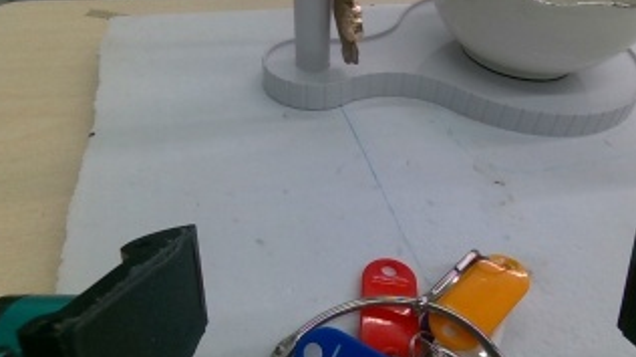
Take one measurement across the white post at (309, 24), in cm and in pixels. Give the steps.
Physical span ≈ 1.9 cm
Opposite edges: (294, 25), (328, 24)
Apparent span = √((328 - 294)² + (25 - 24)²) = 34 px
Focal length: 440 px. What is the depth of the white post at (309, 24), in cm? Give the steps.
Depth = focal length · physical span / apparent span = 440 · 1.9 / 34 = 24.6 cm
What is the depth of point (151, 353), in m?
0.07
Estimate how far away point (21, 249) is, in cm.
19.5
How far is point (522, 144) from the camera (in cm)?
24.8
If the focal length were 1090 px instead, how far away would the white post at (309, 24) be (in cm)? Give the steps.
Depth = focal length · physical span / apparent span = 1090 · 1.9 / 34 = 60.9 cm
